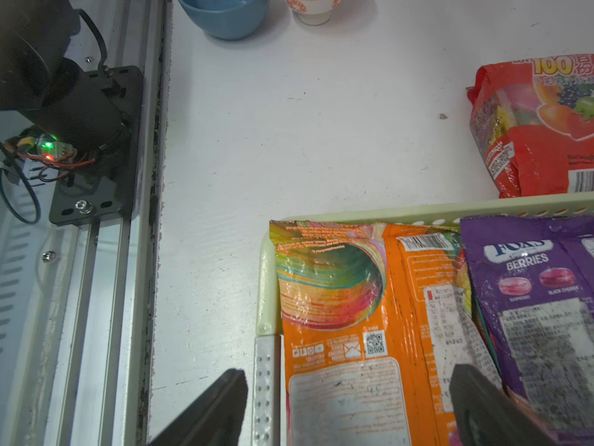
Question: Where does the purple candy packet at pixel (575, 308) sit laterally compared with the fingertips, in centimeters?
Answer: Right: 13.6 cm.

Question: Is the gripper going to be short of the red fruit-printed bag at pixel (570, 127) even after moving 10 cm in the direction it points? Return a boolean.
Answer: True

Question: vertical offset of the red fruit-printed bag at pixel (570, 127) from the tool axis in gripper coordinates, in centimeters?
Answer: Up: 6.6 cm.

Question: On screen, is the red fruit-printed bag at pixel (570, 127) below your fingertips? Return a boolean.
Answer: False.

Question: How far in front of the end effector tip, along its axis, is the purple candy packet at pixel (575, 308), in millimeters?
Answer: Approx. 47 mm.

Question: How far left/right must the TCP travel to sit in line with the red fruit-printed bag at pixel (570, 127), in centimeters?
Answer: Right: 20.9 cm.

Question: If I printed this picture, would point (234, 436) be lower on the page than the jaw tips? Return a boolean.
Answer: True.

